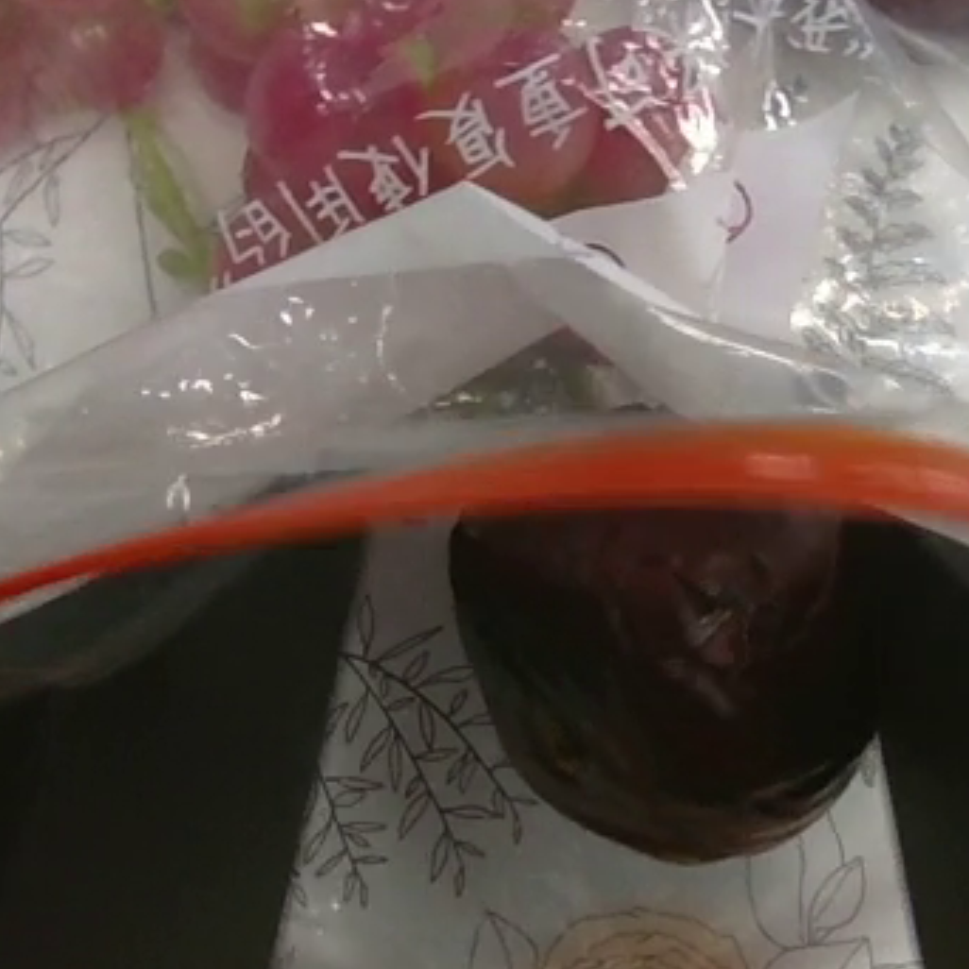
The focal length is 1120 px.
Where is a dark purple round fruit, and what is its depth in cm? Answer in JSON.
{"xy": [675, 661], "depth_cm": 11.3}
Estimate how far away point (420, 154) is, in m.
0.13
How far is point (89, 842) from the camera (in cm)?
7.1
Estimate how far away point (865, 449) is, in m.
0.14
